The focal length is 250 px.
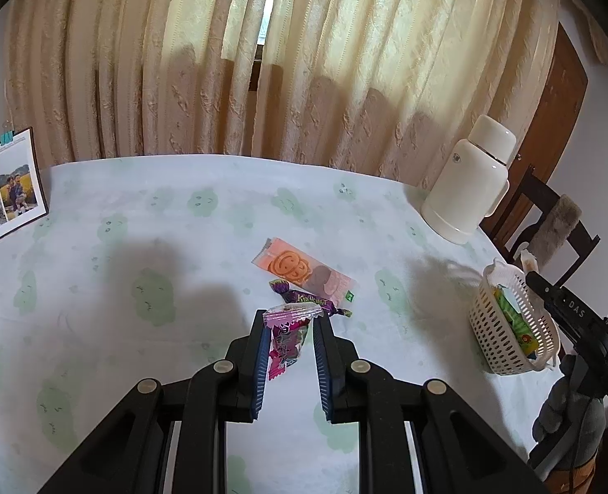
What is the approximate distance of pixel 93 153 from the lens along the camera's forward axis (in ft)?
2.047

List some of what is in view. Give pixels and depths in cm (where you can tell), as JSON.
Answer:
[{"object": "purple wrapped candy", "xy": [309, 299]}, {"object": "basket", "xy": [500, 336], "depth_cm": 21.6}, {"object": "white thermos", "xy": [470, 179], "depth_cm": 36.6}, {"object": "pink candy packet", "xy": [287, 340], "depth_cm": 11.4}, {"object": "orange biscuit packet", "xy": [300, 269], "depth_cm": 28.0}]

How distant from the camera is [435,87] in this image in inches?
30.50

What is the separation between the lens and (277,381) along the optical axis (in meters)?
0.195

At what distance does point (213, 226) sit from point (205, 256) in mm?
52

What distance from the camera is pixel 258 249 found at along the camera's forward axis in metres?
0.298

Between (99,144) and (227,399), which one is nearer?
(227,399)

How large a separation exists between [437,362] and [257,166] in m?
0.377

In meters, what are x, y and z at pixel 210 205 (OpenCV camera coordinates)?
(-0.130, -0.058, 0.333)

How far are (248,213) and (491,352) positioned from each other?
0.373 meters

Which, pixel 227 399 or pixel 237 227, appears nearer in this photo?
pixel 227 399

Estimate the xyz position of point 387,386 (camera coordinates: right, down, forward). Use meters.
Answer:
(0.025, 0.041, 0.064)

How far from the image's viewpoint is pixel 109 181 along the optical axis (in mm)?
308

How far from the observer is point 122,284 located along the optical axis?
0.214 m

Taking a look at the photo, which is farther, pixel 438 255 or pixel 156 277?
pixel 438 255

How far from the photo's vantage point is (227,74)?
612 millimetres

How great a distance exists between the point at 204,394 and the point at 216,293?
19.2 centimetres

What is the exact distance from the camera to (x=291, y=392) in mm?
190
